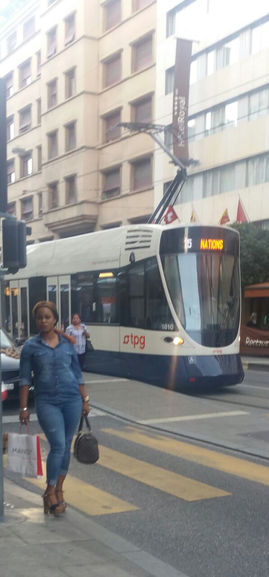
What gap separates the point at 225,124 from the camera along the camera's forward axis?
29.8 meters

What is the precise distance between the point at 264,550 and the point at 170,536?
715 millimetres

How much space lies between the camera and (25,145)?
1805 inches

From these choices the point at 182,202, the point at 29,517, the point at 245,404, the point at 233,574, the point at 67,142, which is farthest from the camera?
the point at 67,142

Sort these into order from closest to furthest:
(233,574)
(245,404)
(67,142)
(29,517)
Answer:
(233,574) → (29,517) → (245,404) → (67,142)

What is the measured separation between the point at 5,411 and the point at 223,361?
447 centimetres

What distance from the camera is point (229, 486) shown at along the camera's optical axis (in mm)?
6555

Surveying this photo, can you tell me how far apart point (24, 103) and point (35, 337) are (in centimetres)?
4290

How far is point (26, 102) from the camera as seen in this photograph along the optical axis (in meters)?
45.7

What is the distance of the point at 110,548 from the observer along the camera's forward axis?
456cm

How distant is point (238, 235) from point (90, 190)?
79.7ft

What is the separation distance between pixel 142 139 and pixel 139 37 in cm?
531

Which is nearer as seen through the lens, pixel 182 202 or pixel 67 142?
pixel 182 202

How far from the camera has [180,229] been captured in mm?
13375

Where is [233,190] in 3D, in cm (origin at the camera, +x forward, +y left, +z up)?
(2931, -424, 417)

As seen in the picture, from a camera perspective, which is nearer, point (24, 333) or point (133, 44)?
point (24, 333)

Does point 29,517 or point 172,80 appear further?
point 172,80

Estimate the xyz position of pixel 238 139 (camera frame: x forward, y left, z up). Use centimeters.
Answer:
(2895, -438, 627)

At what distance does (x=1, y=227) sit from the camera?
598 centimetres

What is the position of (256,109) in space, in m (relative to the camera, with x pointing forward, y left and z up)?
(28.12, -5.01, 7.35)

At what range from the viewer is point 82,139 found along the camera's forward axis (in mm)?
37562

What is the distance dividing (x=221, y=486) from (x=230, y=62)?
2594 centimetres

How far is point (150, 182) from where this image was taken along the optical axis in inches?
1358
